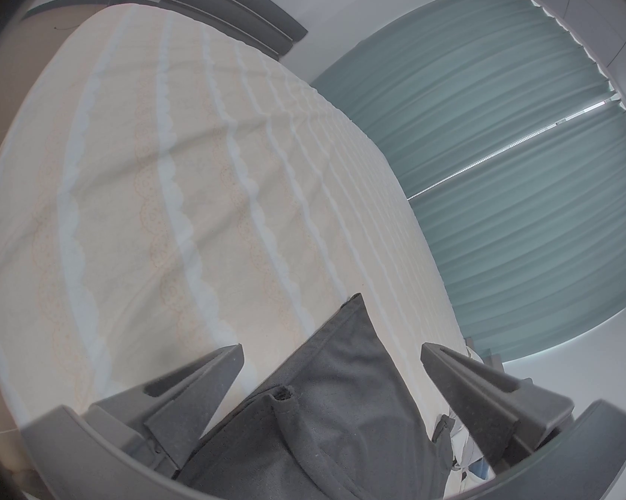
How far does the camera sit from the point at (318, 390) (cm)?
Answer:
Approximately 14.9 centimetres
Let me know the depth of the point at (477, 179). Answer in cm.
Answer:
Approximately 107.4 centimetres
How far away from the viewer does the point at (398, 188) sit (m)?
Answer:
Approximately 0.991 metres
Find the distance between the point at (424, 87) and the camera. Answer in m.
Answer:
Approximately 1.121 metres
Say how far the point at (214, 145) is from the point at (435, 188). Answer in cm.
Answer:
Approximately 155.1 centimetres
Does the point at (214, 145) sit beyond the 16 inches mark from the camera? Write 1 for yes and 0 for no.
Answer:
0
